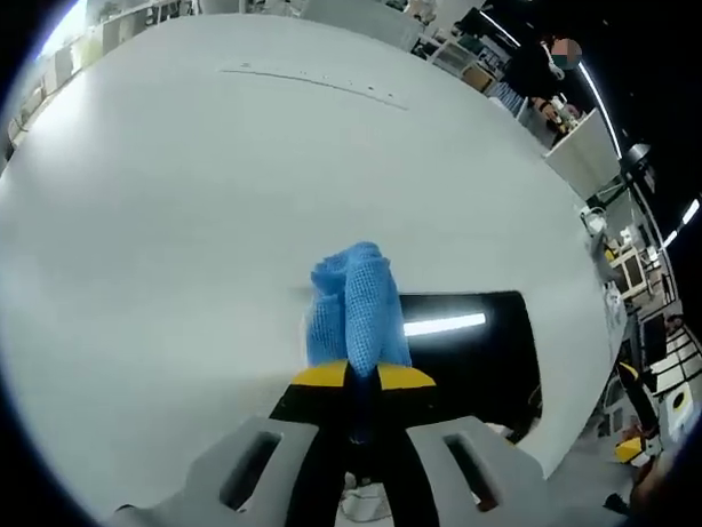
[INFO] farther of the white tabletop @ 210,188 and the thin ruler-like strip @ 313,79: the thin ruler-like strip
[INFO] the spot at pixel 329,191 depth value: 19 cm
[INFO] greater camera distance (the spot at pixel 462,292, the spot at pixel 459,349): the spot at pixel 462,292
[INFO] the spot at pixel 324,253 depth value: 16 cm
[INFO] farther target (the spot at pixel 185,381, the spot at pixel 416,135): the spot at pixel 416,135
